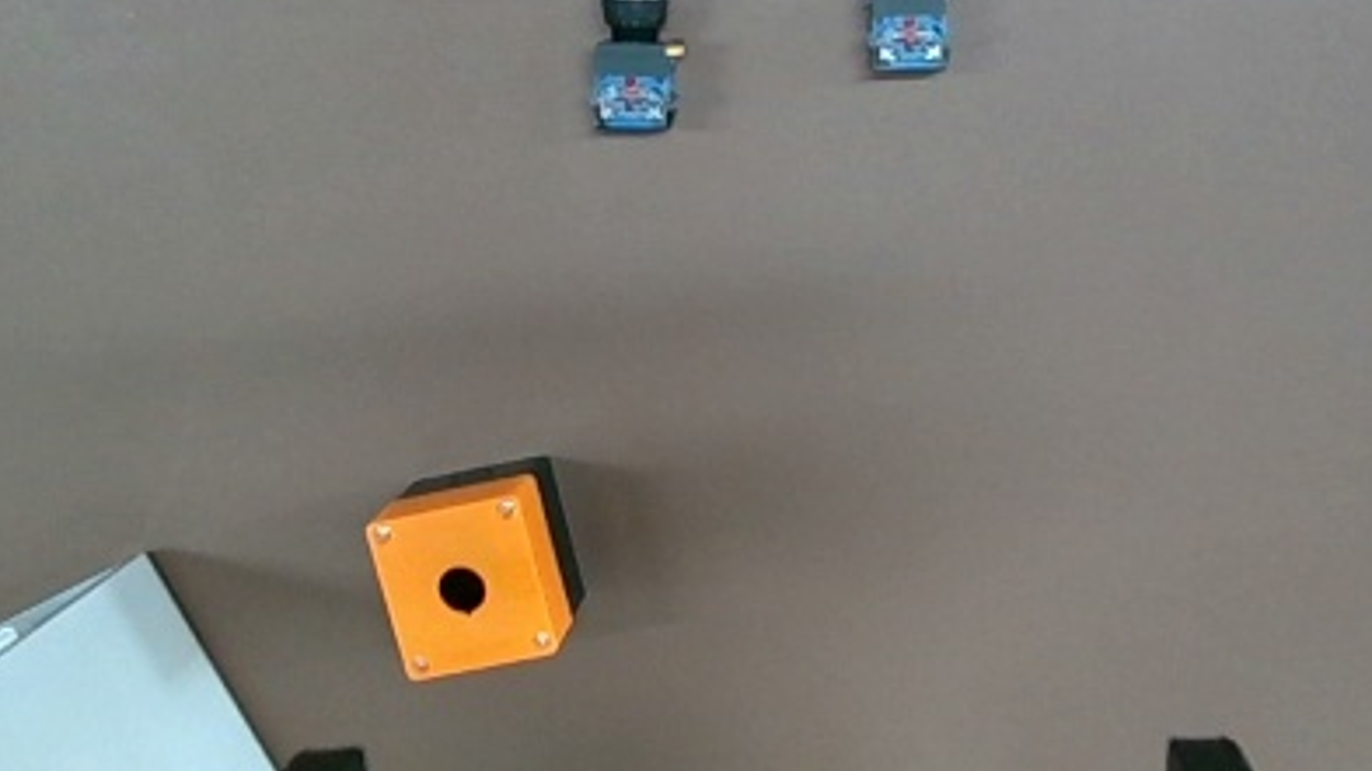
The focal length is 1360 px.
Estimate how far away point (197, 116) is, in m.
0.641
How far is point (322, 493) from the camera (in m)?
0.672
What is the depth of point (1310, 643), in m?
0.678
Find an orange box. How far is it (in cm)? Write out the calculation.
Location: (476, 563)
Edges: (456, 476), (497, 663)
Span in the image = √((497 − 456)² + (663 − 476)²) = 191 px
Real span ≈ 8.8 cm
Distance from the camera = focal length × real span ÷ span in the image = 1360 × 8.8 ÷ 191 = 62.7 cm
